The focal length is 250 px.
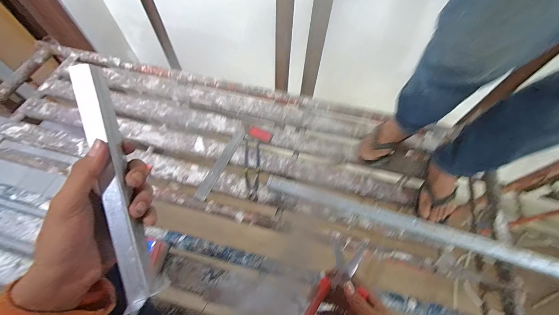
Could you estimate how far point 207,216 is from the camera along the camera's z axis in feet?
6.02

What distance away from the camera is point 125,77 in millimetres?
944

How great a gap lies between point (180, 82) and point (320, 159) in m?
0.64

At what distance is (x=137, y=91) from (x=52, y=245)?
849 millimetres

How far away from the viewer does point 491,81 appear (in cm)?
39.5

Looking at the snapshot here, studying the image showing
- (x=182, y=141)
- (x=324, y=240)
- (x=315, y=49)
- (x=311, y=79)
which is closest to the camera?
(x=324, y=240)

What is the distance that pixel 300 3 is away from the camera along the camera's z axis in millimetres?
1298

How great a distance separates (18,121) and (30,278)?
0.99m

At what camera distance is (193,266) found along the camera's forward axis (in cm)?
66.0

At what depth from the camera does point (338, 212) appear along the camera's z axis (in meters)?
0.73

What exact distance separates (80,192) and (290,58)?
1565 millimetres

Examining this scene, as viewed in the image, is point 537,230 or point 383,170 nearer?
point 383,170

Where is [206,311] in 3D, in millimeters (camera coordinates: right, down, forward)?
(-177, 376, 598)

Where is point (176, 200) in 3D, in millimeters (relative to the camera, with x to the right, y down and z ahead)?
(-311, 131, 741)

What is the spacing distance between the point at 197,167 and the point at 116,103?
400 millimetres

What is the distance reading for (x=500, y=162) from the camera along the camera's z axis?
23.10 inches

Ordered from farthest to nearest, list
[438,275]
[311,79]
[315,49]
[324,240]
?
1. [438,275]
2. [311,79]
3. [315,49]
4. [324,240]

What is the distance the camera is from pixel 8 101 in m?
1.00

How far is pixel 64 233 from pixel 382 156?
73.9cm

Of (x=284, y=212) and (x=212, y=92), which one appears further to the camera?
(x=212, y=92)

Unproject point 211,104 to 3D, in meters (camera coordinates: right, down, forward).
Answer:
(-0.251, -0.193, 0.903)

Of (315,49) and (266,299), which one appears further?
(315,49)

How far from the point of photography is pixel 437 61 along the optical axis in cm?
42.8
